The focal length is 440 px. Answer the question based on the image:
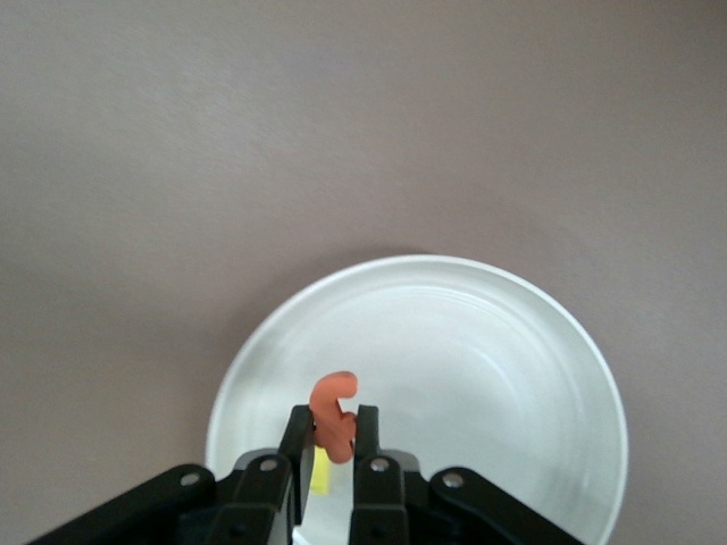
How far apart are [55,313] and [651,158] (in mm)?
315

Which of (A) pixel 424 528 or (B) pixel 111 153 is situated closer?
(A) pixel 424 528

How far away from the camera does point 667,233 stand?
229 mm

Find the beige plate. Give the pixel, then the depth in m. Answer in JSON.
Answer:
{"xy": [477, 362], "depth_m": 0.218}

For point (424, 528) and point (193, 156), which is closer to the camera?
point (424, 528)

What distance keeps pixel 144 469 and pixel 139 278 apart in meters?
0.10

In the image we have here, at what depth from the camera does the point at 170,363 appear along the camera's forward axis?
0.22 meters

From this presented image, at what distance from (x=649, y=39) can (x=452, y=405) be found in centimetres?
21.2

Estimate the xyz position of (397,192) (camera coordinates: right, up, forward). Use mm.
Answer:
(15, 41, 222)

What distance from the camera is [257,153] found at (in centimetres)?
21.8

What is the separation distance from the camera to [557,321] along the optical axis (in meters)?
0.21

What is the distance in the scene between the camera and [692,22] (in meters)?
0.22

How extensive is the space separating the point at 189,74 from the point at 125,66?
0.101 ft

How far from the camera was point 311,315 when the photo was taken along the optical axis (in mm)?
211

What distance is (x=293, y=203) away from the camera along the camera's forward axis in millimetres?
220

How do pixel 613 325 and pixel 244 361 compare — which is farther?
pixel 613 325

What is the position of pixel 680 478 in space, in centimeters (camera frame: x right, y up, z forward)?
(17.2, -11.2, 23.9)

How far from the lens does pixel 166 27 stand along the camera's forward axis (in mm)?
211
